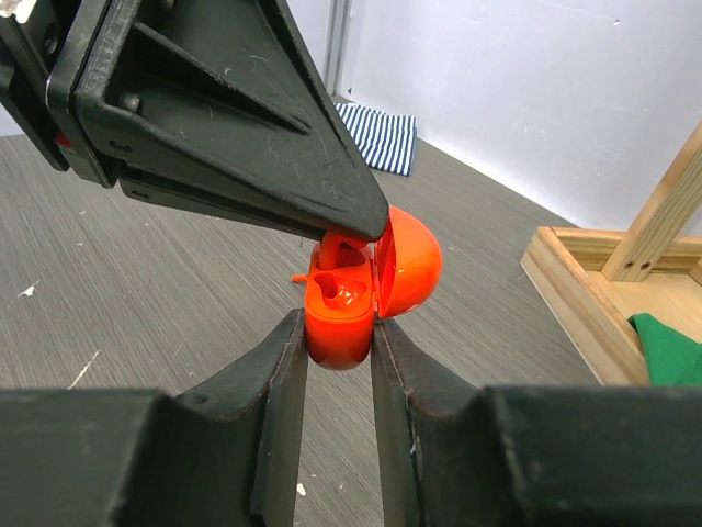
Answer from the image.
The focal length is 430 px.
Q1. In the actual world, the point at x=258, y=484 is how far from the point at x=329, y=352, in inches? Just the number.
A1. 2.2

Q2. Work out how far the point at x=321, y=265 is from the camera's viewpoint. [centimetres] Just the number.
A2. 13.7

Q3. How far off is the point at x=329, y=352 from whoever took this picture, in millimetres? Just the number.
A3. 123

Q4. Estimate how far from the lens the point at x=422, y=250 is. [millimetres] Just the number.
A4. 120

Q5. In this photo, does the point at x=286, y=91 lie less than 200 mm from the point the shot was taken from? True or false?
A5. True

